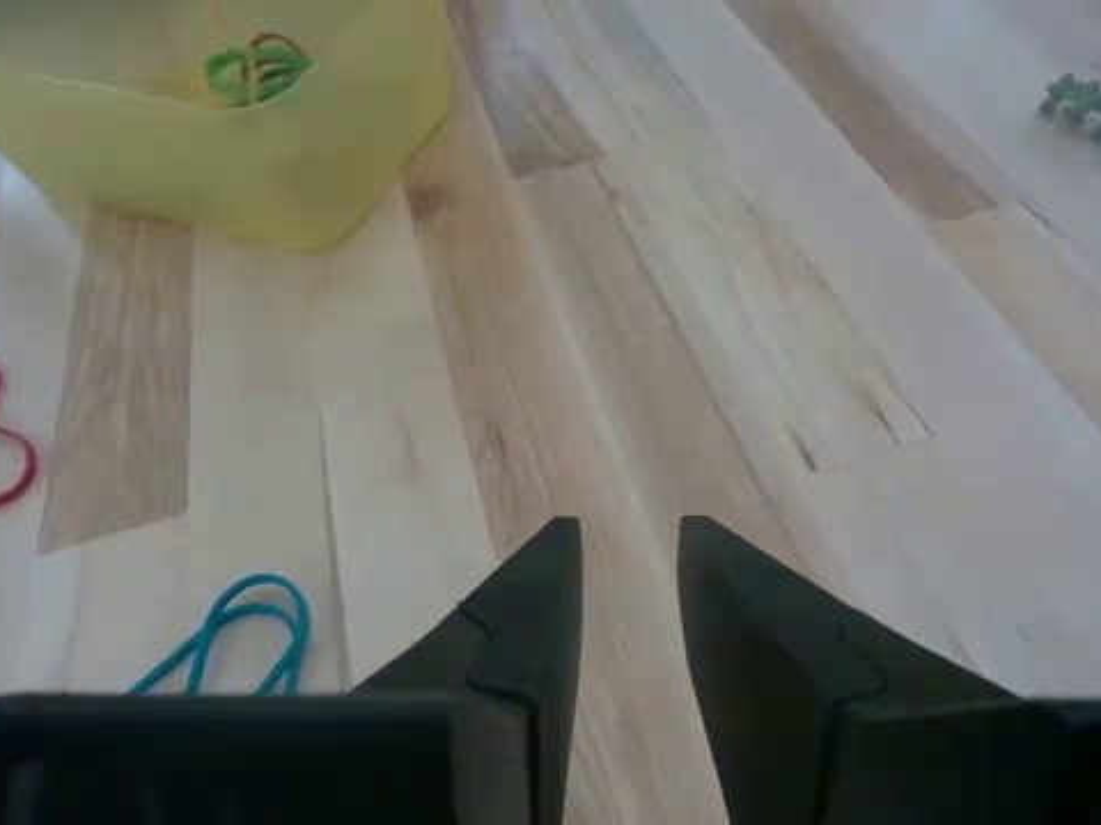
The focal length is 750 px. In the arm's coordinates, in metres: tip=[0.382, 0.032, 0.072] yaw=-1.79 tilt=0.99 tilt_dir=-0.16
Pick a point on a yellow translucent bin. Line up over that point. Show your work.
Yellow translucent bin: pixel (331, 150)
Spot straight below the gripper: (637, 707)
Gap right in the image ≈ -0.103 m
Gap up in the image ≈ 0.194 m
Image right, in the arm's axes = (cos(yaw), sin(yaw)) = (cos(-1.79), sin(-1.79)) = (-0.217, -0.976)
Image up, in the arm's axes = (-sin(yaw), cos(yaw)) = (0.976, -0.217)
Move = gap right × image right + gap up × image up = -0.103 × (-0.217, -0.976) + 0.194 × (0.976, -0.217) = (0.212, 0.058) m
Goal = tip + move = (0.382, 0.032) + (0.212, 0.058) = (0.594, 0.090) m
Distance to move = √(0.212² + 0.058²) = 0.220 m
Lined up before the move (within 0.02 m)? 0.220 ≥ 0.02, so no
